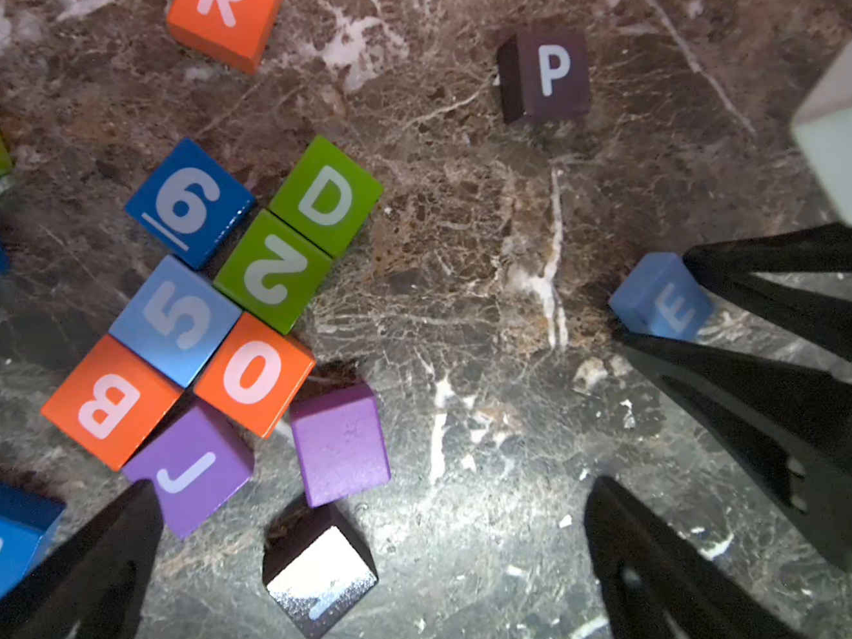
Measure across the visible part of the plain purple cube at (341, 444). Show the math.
True size ≈ 3.0 cm
Endpoints: (297, 454), (382, 436)
Apparent size = √((382 - 297)² + (454 - 436)²) = 87 px
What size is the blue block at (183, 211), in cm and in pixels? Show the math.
True size ≈ 2.9 cm
Endpoints: (160, 239), (222, 168)
Apparent size = √((222 - 160)² + (239 - 168)²) = 94 px
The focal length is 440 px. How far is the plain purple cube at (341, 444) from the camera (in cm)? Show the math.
Distance from the camera = focal length · true size / apparent size = 440 · 3.0 / 87 = 15.2 cm
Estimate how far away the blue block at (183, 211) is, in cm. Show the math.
Distance from the camera = focal length · true size / apparent size = 440 · 2.9 / 94 = 13.6 cm
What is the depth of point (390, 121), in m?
0.170
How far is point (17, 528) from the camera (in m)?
0.132
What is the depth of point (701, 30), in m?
0.198
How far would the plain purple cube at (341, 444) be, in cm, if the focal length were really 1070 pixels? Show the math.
Distance from the camera = focal length · true size / apparent size = 1070 · 3.0 / 87 = 36.9 cm
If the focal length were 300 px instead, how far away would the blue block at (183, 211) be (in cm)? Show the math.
Distance from the camera = focal length · true size / apparent size = 300 · 2.9 / 94 = 9.3 cm
